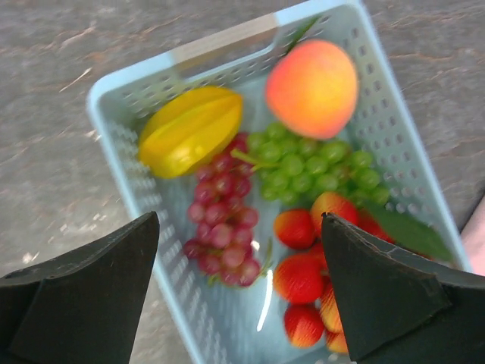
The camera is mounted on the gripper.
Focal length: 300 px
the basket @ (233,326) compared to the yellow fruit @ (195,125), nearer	the yellow fruit
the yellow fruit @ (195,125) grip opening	5.6 centimetres
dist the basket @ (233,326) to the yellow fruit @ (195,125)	19.1 centimetres
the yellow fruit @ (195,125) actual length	9.4 centimetres
